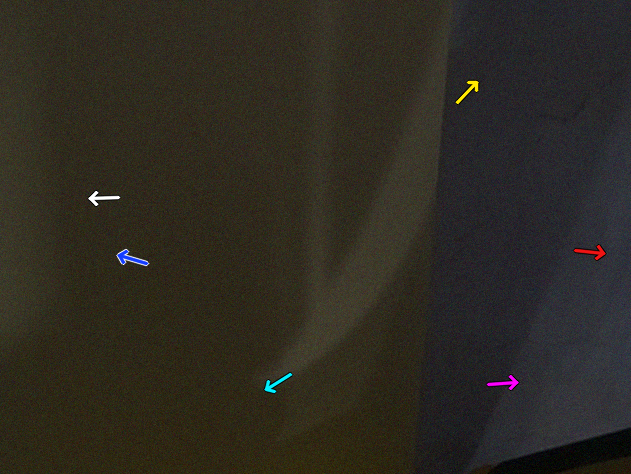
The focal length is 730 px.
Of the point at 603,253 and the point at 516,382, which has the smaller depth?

point at 516,382

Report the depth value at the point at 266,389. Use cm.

10.4

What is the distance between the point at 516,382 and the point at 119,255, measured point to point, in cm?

11.5

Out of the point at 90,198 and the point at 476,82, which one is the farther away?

point at 476,82

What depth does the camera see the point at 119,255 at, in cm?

8.2

